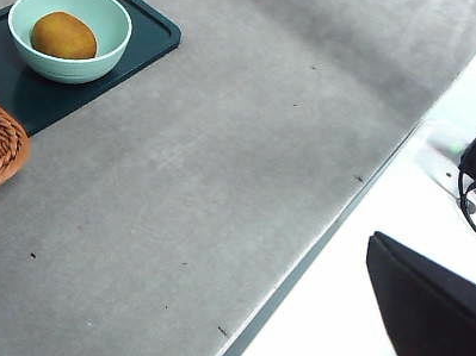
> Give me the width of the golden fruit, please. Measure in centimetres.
6.2 cm
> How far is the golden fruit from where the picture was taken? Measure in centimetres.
53.5 cm
